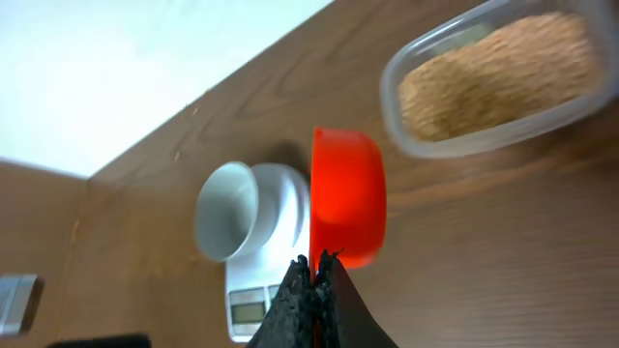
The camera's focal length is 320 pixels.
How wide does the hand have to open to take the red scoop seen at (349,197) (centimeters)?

2.8 centimeters.

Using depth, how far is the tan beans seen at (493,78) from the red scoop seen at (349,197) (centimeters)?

22.2 centimeters.

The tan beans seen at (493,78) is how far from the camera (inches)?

10.2 inches.

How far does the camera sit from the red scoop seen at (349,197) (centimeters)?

11.1 centimeters.

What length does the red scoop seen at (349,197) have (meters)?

0.053 meters.

